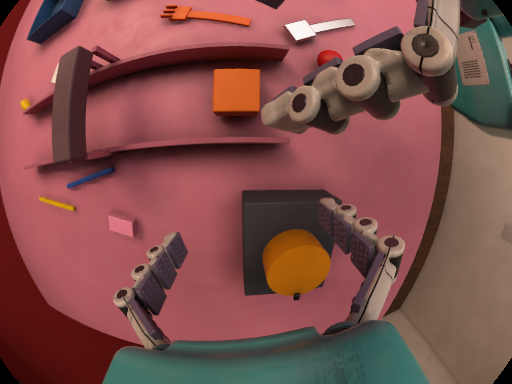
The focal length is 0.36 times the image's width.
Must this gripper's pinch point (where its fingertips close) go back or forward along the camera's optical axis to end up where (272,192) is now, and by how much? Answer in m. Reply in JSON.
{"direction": "forward", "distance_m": 0.069}

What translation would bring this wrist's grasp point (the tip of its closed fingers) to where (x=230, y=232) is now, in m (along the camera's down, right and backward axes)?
(0.024, -0.028, -0.093)

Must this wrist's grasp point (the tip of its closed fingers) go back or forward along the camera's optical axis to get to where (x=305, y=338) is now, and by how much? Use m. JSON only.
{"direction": "back", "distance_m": 0.111}

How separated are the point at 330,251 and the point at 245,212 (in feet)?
0.39

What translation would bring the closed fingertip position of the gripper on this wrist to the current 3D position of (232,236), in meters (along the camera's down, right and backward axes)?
(0.030, -0.026, -0.095)

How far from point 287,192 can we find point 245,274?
0.361ft

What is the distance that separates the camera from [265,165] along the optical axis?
0.722ft

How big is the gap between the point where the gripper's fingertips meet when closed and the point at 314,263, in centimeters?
7.8

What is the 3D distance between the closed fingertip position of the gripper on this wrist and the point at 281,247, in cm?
4.3

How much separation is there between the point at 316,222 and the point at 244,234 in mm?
79

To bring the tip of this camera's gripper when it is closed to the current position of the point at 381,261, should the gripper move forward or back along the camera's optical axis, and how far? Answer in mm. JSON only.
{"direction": "back", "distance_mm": 84}

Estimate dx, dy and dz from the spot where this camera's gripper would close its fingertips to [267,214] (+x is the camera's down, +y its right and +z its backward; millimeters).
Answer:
(-8, 17, -37)

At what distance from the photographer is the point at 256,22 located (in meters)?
0.17

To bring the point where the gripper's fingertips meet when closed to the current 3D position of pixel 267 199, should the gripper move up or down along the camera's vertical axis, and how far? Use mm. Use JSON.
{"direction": "up", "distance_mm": 22}

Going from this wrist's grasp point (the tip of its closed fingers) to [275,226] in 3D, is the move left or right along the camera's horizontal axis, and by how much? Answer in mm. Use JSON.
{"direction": "right", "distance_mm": 26}

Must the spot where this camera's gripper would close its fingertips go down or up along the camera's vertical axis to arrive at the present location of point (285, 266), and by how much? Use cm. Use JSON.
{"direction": "down", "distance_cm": 4.1}

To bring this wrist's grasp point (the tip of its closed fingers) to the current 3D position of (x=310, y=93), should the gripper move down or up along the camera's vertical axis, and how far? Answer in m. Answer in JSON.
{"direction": "up", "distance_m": 0.065}

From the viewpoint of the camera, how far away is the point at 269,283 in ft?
0.55

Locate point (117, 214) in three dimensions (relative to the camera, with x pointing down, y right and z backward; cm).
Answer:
(3.3, -20.1, -21.2)

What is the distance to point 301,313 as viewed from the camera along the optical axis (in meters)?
0.31
